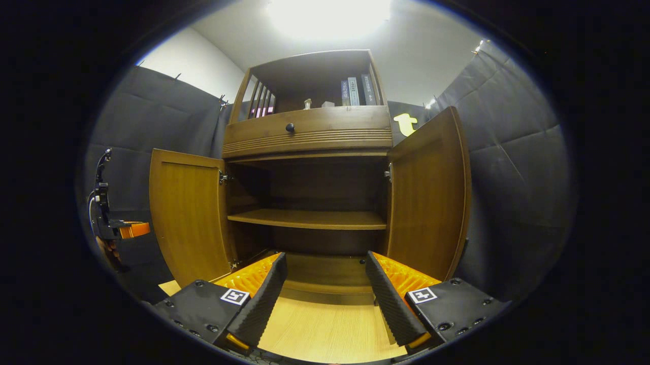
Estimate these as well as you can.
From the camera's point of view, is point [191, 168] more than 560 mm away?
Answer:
no
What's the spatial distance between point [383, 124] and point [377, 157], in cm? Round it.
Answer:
around 11 cm
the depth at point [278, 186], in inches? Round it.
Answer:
around 31 in
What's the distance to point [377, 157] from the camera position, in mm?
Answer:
around 447 mm
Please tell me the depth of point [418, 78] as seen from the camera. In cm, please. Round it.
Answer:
around 115 cm
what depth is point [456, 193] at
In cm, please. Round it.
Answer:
around 14 cm
